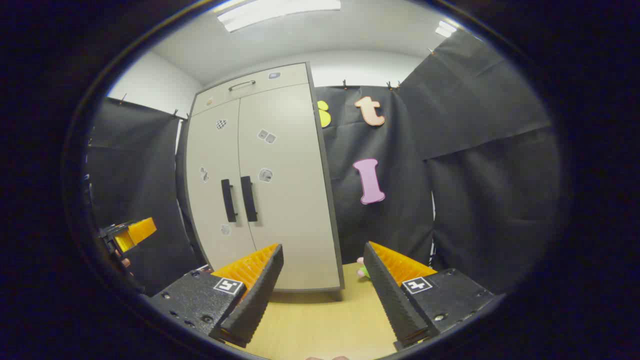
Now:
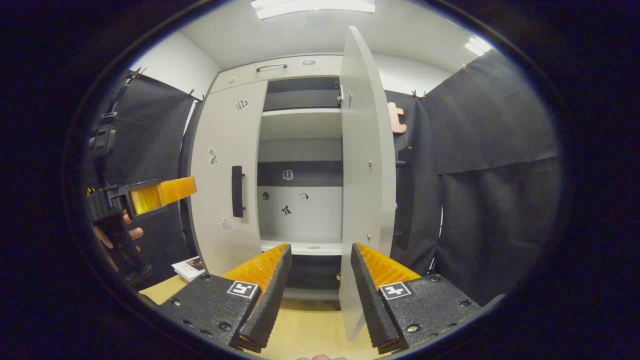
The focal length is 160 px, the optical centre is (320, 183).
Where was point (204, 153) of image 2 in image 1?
[196, 171]
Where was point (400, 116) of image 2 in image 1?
[376, 109]
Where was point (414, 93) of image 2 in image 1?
[388, 84]
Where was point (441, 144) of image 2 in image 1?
[421, 130]
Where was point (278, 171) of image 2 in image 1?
hidden
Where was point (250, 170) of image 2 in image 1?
[236, 182]
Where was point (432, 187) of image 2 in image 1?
[418, 174]
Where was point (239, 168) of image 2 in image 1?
[226, 181]
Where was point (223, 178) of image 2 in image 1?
[215, 191]
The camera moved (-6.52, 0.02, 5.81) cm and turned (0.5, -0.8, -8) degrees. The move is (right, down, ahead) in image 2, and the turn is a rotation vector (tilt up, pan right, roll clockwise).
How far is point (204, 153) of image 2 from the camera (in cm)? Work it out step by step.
Same point in image 1: (196, 171)
Lens distortion: too large to triangulate
Depth ≈ 40.2 cm
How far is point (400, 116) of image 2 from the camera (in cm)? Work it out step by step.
Same point in image 1: (376, 109)
Lens distortion: too large to triangulate
Depth ≈ 98.8 cm
